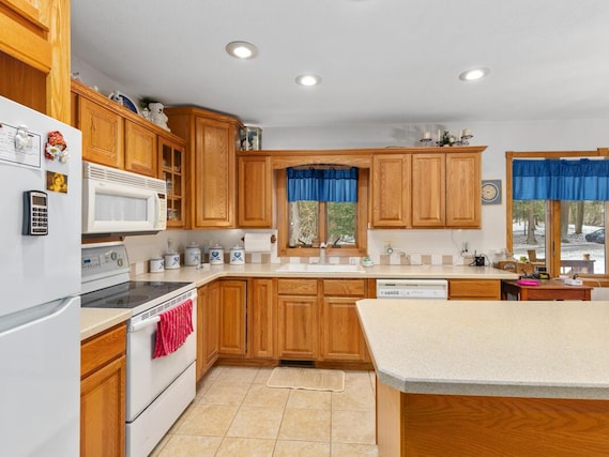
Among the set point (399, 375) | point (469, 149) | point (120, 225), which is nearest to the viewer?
point (399, 375)

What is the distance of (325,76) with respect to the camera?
93.1 inches

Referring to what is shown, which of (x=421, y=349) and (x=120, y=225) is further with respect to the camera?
(x=120, y=225)

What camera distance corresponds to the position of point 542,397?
2.79 feet

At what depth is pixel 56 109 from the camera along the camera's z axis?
45.1 inches

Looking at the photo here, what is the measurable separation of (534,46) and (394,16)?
1002 mm

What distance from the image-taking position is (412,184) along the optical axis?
123 inches

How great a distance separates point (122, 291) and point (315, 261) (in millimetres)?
1949

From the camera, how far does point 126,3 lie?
5.33ft

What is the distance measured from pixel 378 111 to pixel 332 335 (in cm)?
219

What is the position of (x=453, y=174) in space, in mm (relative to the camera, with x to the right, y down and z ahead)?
(1473, -528, 3090)

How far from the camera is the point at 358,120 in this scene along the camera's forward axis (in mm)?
3323

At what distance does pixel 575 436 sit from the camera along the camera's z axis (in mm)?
919

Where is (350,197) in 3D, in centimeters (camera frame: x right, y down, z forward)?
(51, -34, 345)

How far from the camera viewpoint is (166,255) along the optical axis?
115 inches

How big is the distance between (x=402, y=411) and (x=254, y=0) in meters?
1.90

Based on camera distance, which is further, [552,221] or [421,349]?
[552,221]

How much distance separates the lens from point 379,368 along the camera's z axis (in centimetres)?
92

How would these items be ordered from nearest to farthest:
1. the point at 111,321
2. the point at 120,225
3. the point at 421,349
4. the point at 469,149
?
the point at 421,349 → the point at 111,321 → the point at 120,225 → the point at 469,149

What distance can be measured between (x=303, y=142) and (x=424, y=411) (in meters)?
2.99

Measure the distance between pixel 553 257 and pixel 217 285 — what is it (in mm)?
3512

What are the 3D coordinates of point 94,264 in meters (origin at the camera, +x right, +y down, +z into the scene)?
(-1.35, 0.23, 2.02)

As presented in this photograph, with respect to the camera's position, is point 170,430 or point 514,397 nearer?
point 514,397
